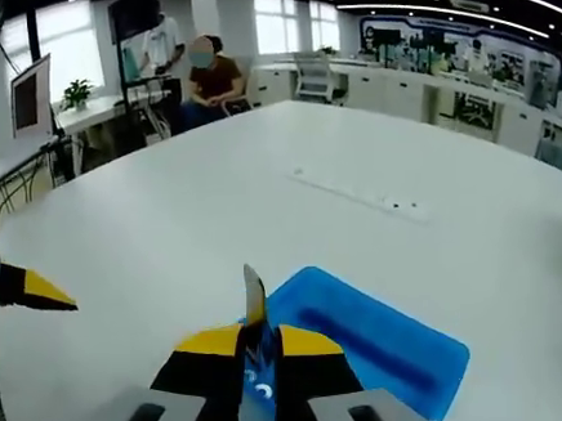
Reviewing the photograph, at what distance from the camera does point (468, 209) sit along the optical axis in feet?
1.285

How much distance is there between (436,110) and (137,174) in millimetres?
2948

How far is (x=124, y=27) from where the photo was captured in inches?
52.13

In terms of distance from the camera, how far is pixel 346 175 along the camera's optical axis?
50.7 cm

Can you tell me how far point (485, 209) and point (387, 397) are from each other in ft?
1.559

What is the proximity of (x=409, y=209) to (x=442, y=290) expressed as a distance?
0.165 m

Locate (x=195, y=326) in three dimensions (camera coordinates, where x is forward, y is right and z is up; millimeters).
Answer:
(253, -85, -121)

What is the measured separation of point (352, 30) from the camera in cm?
503.2

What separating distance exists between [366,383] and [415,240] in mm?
216

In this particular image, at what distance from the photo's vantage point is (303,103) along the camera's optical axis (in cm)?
102.6

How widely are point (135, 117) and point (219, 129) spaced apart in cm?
150.9

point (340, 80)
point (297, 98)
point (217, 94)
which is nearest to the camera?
point (217, 94)

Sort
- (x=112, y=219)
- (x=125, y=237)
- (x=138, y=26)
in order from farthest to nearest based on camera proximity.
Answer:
1. (x=138, y=26)
2. (x=112, y=219)
3. (x=125, y=237)

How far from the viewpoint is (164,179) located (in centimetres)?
53.0

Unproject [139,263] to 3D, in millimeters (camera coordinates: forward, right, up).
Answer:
(329, -189, -75)

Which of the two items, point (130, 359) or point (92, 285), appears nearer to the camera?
point (130, 359)

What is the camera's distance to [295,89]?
2801 mm

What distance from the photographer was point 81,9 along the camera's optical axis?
233.0cm

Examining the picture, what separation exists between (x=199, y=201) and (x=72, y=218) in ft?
0.884

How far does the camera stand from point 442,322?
0.771ft

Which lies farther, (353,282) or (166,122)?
(166,122)

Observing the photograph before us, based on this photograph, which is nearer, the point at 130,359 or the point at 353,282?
the point at 130,359

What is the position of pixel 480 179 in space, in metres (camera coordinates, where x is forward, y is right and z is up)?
(0.470, 0.432, 0.056)
